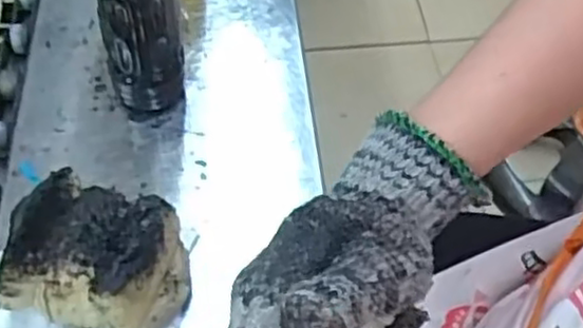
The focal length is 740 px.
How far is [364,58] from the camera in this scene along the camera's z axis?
1.613m

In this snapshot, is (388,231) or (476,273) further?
(476,273)

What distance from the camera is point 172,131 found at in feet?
1.872

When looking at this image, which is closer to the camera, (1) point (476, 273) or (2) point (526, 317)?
(2) point (526, 317)

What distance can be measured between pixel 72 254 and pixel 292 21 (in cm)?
30.5

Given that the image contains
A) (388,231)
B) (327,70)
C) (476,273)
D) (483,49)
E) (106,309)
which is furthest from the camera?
(327,70)

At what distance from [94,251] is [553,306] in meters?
0.252

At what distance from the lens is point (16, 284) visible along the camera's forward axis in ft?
1.408

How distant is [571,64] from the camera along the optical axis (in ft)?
1.151

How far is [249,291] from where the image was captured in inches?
12.16

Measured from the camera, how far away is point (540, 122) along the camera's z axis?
0.359m

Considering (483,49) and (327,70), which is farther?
(327,70)

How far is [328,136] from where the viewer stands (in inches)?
58.73

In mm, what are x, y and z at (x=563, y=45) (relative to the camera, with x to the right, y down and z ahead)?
(130, -57, 347)

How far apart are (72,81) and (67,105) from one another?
27 millimetres

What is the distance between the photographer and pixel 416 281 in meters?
0.308

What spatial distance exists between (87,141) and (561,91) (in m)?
0.357

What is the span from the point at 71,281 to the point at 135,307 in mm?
39

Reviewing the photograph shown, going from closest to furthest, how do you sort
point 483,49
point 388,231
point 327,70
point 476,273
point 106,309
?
point 388,231
point 483,49
point 106,309
point 476,273
point 327,70

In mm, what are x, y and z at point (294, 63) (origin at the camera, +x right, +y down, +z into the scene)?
(2, -85, 617)

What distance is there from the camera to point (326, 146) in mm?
1482

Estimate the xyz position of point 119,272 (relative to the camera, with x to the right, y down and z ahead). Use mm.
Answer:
(-95, 60, 421)

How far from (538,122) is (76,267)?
264 millimetres
